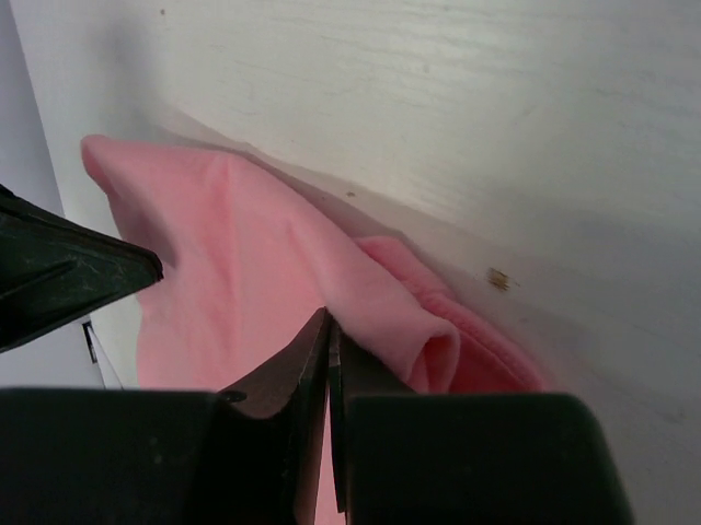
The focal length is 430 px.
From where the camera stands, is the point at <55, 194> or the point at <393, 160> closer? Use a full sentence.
Of the point at <55, 194> and the point at <393, 160>, the camera is closer to the point at <393, 160>.

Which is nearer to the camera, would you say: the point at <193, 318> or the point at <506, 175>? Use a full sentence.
Weighing the point at <193, 318> against the point at <506, 175> for camera distance, the nearer is the point at <506, 175>.

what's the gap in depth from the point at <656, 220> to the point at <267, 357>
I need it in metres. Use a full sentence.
Depth-wise, the point at <267, 357> exceeds the point at <656, 220> by 0.119 m.

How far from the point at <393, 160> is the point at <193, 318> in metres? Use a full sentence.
The vector from the point at <193, 318> to the point at <393, 160> has a length of 0.166 m.

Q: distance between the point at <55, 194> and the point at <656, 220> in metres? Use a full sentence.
In the real scene, the point at <55, 194> and the point at <656, 220> are separated by 0.815 m, point to point.

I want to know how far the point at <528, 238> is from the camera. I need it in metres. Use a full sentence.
From the lens, the point at <528, 238> is about 0.093 m away.

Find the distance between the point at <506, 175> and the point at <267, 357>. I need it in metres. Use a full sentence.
The point at <267, 357> lies at a distance from the point at <506, 175> of about 0.136 m.

